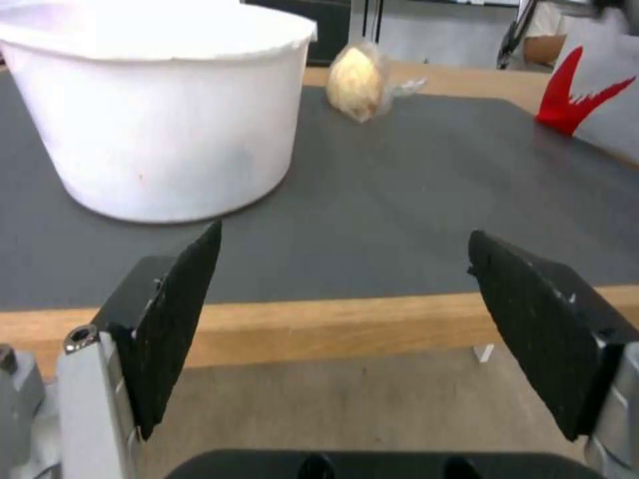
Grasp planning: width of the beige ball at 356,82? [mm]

About 75 mm, judging by the image.

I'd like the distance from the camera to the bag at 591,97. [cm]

The depth is 40.9 cm.

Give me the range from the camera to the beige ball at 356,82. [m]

Maybe 0.413 m.

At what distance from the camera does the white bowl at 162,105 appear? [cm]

18.2 cm.

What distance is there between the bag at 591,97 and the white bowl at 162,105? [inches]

Best guess: 19.6 in.

